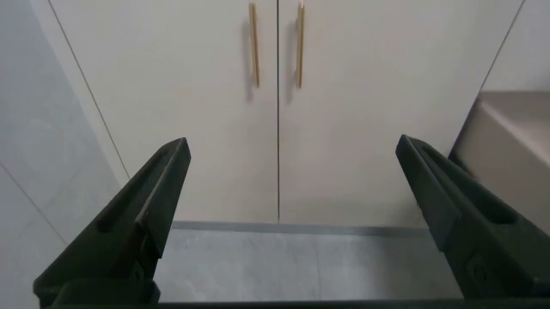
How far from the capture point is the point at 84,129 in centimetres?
61.8

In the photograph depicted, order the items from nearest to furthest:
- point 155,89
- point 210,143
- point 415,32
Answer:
point 415,32
point 155,89
point 210,143

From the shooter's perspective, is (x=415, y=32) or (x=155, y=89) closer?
(x=415, y=32)

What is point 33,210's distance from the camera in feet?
1.69

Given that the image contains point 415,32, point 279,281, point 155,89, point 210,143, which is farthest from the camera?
point 279,281

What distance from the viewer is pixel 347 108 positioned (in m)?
0.59

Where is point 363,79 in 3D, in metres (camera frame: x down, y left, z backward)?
(-0.156, -0.175, -0.544)

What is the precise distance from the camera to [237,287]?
0.79 metres

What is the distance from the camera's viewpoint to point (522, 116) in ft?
1.73

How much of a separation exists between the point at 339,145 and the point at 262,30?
30.0 cm

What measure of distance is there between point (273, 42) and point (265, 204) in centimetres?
43.6

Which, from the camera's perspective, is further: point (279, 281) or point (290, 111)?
point (279, 281)

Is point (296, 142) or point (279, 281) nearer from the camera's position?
point (296, 142)

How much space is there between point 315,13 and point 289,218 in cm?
54.2

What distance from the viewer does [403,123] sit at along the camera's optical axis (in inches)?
23.67

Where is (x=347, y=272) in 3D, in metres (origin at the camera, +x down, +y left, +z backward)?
(0.332, -0.218, -0.824)

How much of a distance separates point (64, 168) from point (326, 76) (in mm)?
563

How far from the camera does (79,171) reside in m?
0.61

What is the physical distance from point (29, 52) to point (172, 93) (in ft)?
0.80

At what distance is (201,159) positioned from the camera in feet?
2.25

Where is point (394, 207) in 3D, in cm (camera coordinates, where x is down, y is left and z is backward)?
(13.1, -33.3, -77.0)

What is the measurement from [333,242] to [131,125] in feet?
2.20

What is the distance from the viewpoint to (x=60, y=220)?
1.875 feet
